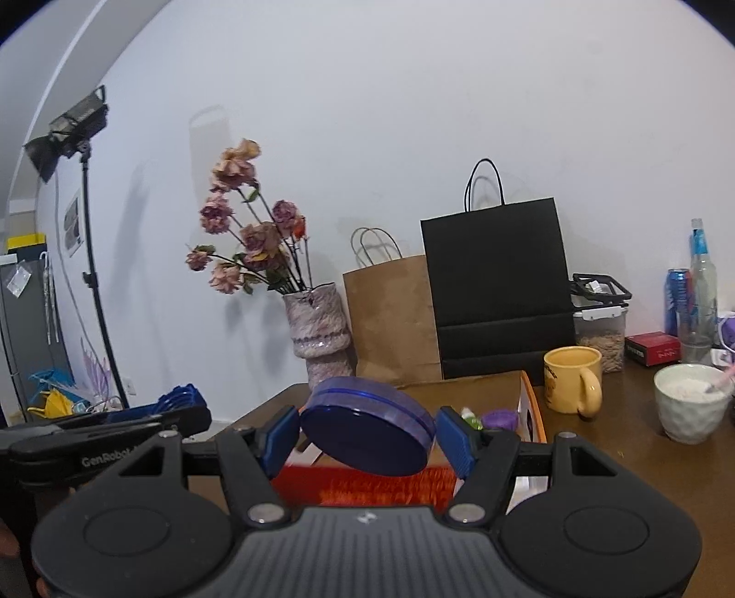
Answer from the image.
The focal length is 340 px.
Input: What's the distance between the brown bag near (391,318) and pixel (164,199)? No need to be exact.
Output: about 38in
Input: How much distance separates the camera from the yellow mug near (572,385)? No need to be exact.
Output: about 17in
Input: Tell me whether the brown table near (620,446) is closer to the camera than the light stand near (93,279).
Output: yes
